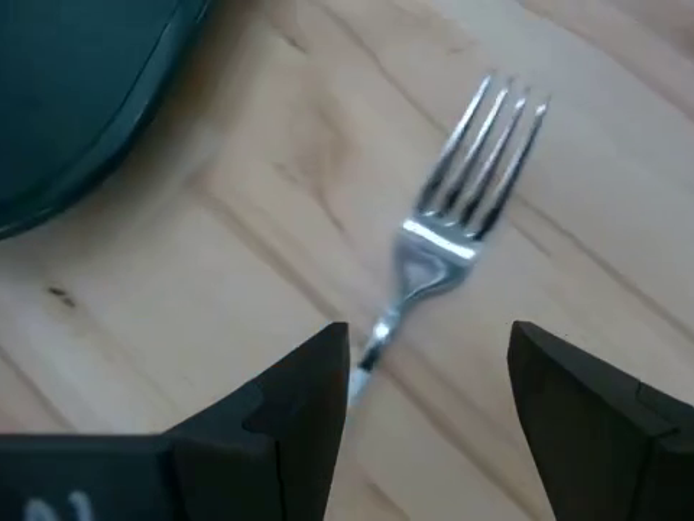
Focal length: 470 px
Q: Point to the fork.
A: (474, 159)
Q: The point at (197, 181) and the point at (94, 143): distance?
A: 3.4cm
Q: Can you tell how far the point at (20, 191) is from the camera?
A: 17.6cm
